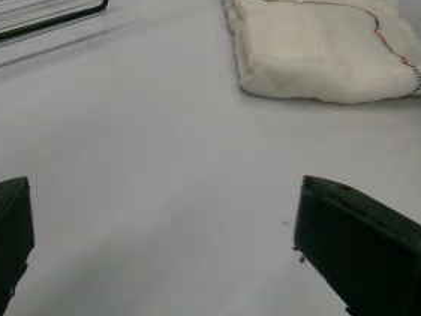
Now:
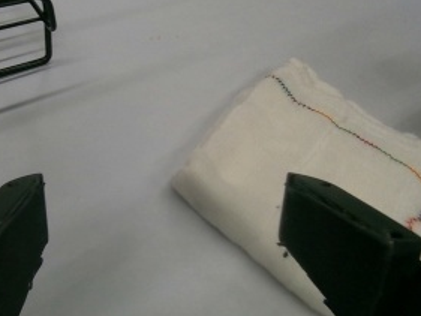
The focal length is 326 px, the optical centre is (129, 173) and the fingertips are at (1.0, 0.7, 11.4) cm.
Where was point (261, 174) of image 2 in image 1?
[298, 46]
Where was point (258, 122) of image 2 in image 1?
[269, 21]
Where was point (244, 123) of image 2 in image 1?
[263, 25]
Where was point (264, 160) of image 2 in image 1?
[292, 40]
